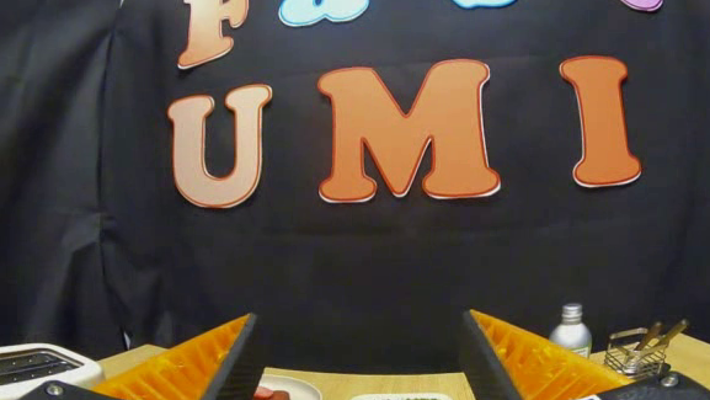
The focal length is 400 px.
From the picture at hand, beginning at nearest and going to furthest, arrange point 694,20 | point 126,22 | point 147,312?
point 694,20
point 147,312
point 126,22

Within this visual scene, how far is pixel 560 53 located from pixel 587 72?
0.073 meters

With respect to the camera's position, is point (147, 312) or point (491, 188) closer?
point (491, 188)

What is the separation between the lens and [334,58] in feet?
2.768

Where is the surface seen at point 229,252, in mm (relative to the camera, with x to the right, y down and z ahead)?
(-291, 146, 904)

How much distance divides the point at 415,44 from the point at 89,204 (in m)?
1.000

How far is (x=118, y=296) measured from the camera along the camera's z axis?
963 millimetres

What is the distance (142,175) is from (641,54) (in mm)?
1291

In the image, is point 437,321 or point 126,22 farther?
point 126,22

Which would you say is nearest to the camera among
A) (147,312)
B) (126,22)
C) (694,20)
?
(694,20)

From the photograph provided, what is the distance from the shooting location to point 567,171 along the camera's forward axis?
705 mm

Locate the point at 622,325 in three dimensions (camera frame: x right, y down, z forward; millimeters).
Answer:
(537, 315, 658)

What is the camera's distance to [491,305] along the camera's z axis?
73.2 cm

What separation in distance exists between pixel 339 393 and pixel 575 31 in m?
0.924

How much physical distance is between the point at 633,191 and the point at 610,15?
45.4 cm

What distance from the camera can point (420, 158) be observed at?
2.547 feet

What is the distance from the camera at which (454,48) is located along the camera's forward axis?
30.31 inches

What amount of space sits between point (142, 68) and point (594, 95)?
1196 millimetres

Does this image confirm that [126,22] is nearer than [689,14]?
No

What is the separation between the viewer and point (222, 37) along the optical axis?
3.095 ft

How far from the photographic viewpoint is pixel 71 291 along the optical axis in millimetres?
873

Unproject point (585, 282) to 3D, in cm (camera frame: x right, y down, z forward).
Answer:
(44.5, 19.9, 68.7)

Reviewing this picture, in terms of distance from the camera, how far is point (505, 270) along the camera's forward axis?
0.730 m
